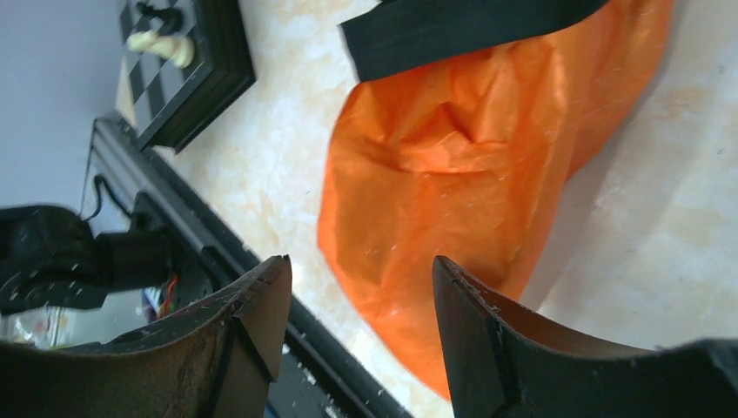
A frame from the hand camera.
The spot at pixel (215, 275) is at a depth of 35.4 cm.
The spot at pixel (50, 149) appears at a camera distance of 54.7 cm.
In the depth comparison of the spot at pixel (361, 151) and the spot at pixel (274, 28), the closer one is the spot at pixel (361, 151).
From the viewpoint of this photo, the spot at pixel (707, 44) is 14.0 cm away.
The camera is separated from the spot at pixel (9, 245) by 29.4 cm.
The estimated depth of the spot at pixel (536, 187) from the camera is 13.0 cm.
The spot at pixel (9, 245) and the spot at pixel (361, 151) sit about 30.5 cm from each other.
